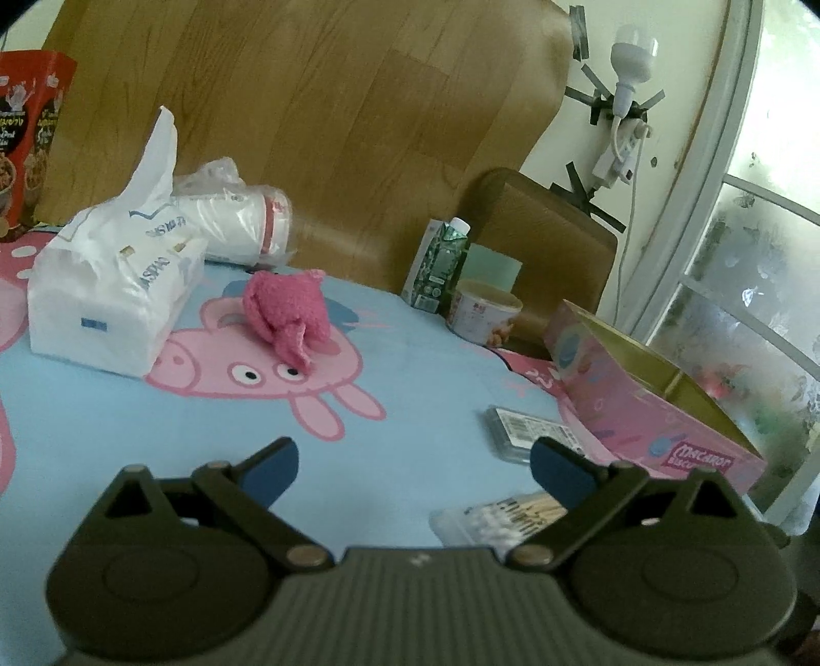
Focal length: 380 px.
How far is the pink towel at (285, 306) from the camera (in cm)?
25.1
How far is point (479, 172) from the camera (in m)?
0.51
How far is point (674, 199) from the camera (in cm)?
66.4
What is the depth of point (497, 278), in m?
0.52
